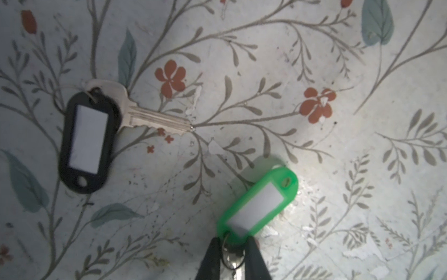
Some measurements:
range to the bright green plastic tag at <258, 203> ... 3.6 in
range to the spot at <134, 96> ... 3.6 in
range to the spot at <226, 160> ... 3.8 in
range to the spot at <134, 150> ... 3.7 in
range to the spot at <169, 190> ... 3.8 in
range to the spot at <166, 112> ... 3.7 in
